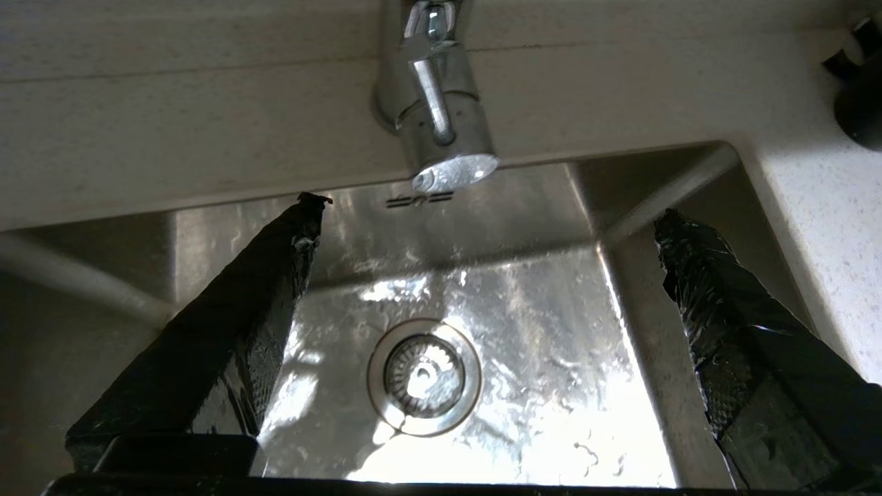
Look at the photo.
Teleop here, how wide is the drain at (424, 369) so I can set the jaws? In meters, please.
Around 0.113 meters, I'd say.
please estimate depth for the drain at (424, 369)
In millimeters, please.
The drain at (424, 369) sits about 456 millimeters away.
